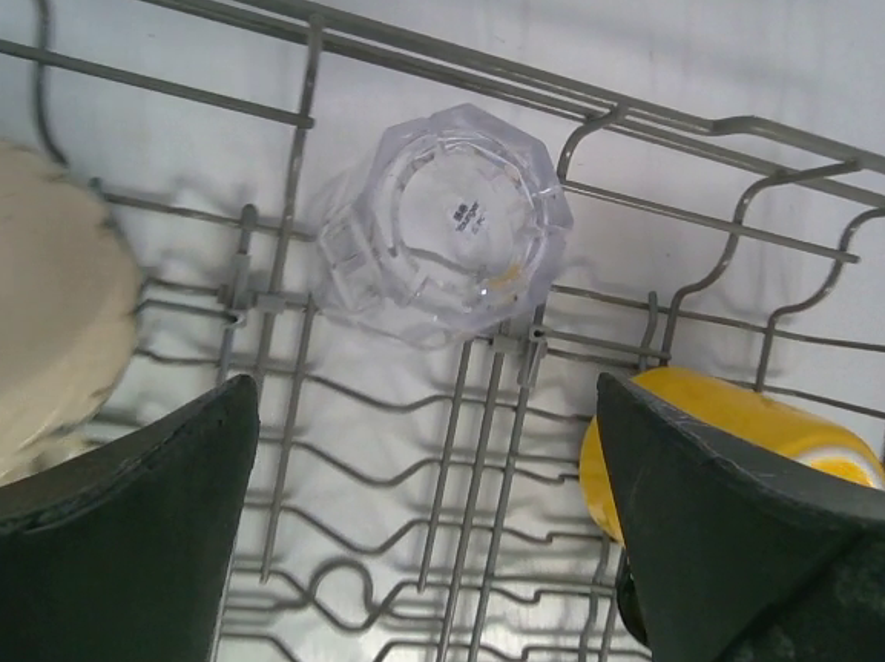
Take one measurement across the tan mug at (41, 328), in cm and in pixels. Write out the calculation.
True span ≈ 8.7 cm
Edges: (41, 154), (41, 455)
Span in pixels = 455 − 154 = 301 px
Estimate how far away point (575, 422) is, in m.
0.28
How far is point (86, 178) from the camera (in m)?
0.23
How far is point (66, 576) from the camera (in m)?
0.07
